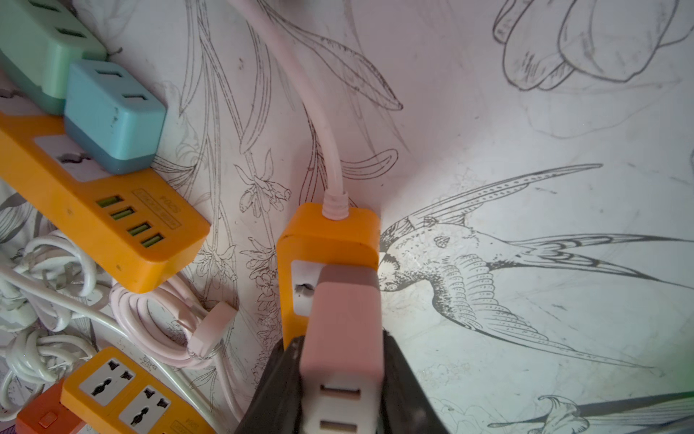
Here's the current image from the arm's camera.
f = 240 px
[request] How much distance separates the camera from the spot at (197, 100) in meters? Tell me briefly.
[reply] 0.144 meters.
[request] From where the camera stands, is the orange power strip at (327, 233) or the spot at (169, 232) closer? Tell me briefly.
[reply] The orange power strip at (327, 233) is closer.
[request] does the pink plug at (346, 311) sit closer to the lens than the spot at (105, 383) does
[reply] Yes.
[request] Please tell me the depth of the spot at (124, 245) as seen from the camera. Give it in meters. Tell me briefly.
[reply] About 0.133 meters.
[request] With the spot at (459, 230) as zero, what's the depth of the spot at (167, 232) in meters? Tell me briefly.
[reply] Just about 0.021 meters.
